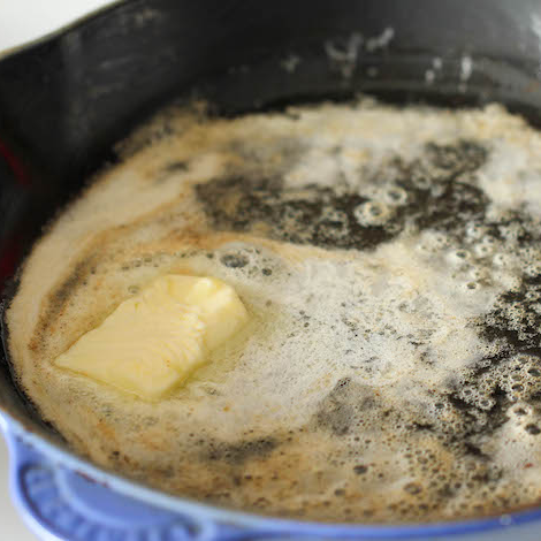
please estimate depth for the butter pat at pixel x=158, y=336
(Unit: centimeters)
36.7cm
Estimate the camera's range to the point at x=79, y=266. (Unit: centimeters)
40.7cm
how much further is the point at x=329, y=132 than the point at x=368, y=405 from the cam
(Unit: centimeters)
10.5cm
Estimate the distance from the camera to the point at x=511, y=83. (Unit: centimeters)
47.9cm
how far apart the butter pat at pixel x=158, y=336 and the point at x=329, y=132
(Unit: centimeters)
13.1cm
